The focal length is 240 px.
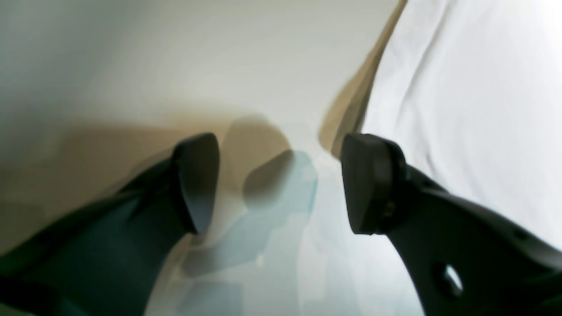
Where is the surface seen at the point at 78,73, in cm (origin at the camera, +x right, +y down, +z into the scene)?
(-8.8, -3.7, 10.1)

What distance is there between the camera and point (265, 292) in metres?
0.12

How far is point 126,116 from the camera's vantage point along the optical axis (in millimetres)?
106

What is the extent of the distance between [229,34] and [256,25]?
0.01 meters

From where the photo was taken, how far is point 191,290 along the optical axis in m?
0.11

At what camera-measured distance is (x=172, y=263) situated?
110 mm

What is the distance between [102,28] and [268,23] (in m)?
0.08

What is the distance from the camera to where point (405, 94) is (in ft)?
0.50

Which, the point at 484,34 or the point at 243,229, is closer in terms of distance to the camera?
the point at 243,229

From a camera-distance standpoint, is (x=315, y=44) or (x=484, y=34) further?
(x=484, y=34)

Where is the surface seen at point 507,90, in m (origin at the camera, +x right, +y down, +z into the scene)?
(0.176, -0.056, 0.187)

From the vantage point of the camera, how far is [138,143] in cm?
10.8

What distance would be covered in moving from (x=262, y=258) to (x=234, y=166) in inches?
1.91

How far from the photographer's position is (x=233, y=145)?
0.394 feet

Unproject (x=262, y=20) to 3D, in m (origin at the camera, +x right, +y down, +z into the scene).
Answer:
(-0.012, -0.075, 0.126)

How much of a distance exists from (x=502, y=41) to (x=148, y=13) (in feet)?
0.83

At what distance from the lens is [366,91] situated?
5.61 inches

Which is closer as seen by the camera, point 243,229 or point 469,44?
point 243,229

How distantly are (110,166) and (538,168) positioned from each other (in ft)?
0.97

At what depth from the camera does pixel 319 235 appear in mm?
130

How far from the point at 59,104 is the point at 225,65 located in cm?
7.2
